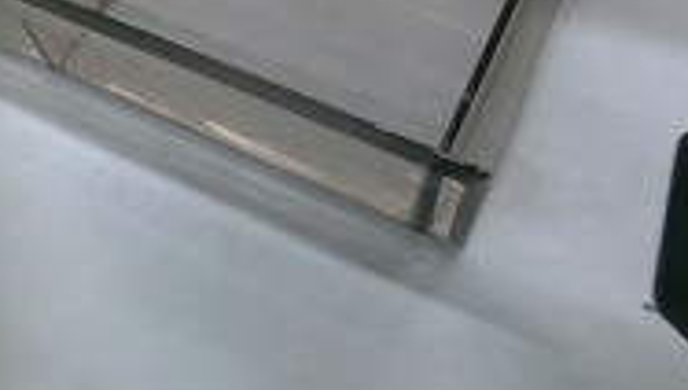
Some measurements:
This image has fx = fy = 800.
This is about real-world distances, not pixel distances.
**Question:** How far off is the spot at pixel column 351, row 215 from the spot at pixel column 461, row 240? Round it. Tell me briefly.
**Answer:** They're about 0.02 meters apart.

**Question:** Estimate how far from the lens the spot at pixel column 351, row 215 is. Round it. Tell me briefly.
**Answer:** About 0.13 meters.

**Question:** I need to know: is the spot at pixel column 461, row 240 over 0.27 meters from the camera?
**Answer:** No

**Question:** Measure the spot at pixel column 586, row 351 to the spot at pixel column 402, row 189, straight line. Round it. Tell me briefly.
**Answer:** Around 0.04 meters.

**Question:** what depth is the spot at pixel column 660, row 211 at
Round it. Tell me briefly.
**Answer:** Depth: 0.13 meters.

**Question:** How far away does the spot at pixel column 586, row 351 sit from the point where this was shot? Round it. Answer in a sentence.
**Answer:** The spot at pixel column 586, row 351 sits about 0.13 meters away.

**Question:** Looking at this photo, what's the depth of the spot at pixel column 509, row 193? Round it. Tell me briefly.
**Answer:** Estimated at 0.13 meters.

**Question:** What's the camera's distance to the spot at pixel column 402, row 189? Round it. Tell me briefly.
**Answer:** Its depth is about 0.13 meters.

